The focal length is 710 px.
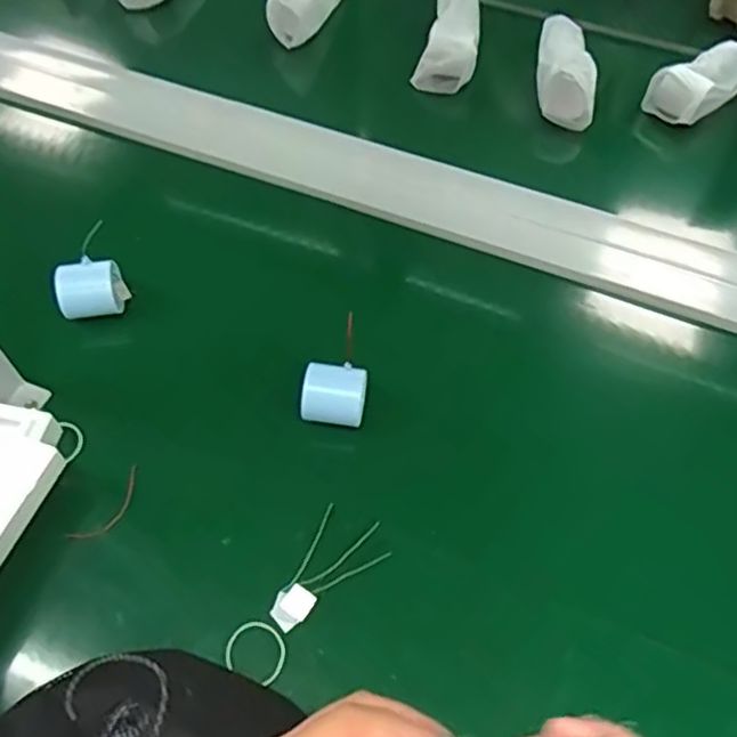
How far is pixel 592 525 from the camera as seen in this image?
664mm

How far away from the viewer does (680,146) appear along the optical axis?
0.989 m

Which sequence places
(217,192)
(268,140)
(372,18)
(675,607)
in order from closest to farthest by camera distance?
(675,607), (268,140), (372,18), (217,192)

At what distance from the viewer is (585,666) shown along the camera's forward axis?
0.627 m

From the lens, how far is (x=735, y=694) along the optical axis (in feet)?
1.934

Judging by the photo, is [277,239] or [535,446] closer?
[535,446]

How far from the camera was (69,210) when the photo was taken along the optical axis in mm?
1354

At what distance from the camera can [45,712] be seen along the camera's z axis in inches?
20.08

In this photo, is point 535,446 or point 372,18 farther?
point 372,18

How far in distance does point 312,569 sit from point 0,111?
99.0cm

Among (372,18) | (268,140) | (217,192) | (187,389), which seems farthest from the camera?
(217,192)

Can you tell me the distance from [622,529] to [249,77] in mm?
1149

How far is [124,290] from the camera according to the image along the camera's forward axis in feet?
2.480

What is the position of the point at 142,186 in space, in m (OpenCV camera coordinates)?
(-0.431, -0.346, 1.355)

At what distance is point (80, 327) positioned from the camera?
2.593 ft

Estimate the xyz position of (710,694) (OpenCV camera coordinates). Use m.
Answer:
(0.286, 0.272, 0.595)

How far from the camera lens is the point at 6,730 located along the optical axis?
500 millimetres

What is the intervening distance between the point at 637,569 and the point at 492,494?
0.146 m

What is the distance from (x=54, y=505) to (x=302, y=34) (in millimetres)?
749

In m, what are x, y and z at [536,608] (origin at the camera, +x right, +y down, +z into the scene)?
(0.153, 0.218, 0.647)

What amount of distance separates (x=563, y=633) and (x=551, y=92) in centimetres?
65.8

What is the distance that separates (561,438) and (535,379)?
0.202ft

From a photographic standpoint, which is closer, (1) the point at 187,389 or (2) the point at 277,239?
(1) the point at 187,389
